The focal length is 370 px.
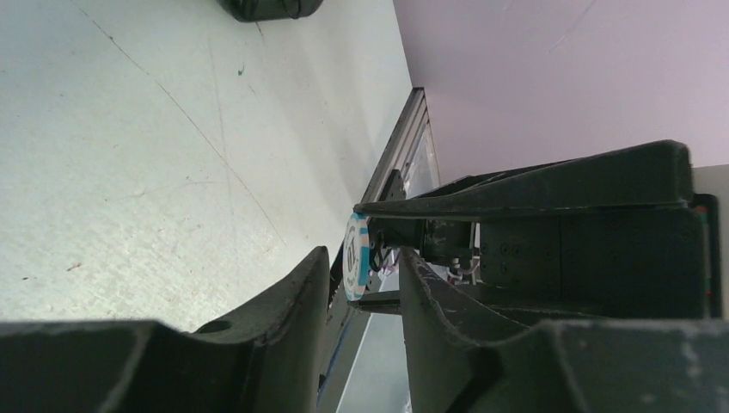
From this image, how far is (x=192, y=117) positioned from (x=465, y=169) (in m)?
0.688

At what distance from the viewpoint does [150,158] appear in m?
0.239

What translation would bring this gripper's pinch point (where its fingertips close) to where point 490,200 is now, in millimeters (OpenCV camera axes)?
(52, -21, 2)

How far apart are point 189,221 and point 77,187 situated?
0.078 metres

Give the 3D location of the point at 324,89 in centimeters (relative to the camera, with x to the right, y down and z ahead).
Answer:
(-4.8, -13.6, 42.2)

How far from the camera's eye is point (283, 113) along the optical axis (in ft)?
1.174

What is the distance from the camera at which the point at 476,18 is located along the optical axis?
602 mm

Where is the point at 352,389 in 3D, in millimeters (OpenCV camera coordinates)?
(-21, 263, 533)

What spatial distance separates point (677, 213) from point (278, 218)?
0.307 meters

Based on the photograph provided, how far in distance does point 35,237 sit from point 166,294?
89 millimetres

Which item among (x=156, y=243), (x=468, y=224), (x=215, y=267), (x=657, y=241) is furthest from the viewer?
(x=468, y=224)

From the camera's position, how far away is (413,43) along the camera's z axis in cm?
66.9

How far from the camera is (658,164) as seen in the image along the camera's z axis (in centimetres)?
12.4

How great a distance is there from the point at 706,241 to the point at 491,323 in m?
0.106

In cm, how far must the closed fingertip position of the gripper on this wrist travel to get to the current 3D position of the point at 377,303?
2.8

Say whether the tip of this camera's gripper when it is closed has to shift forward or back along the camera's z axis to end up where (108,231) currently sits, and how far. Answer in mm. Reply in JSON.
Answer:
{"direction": "forward", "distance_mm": 70}

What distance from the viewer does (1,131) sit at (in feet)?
0.567

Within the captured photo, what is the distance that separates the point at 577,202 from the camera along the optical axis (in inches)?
5.42

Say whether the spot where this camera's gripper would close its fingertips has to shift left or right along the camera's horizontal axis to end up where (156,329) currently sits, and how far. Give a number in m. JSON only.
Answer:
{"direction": "left", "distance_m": 0.018}

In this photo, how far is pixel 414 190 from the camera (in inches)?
28.32

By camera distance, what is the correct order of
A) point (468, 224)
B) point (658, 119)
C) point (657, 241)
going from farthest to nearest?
1. point (658, 119)
2. point (468, 224)
3. point (657, 241)

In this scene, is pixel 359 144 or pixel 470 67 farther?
pixel 470 67

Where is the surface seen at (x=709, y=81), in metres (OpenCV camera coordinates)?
(0.516, -0.190, 0.552)

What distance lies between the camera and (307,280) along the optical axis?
102 millimetres

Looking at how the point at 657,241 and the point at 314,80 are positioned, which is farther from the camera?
the point at 314,80

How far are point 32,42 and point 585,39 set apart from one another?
661 mm
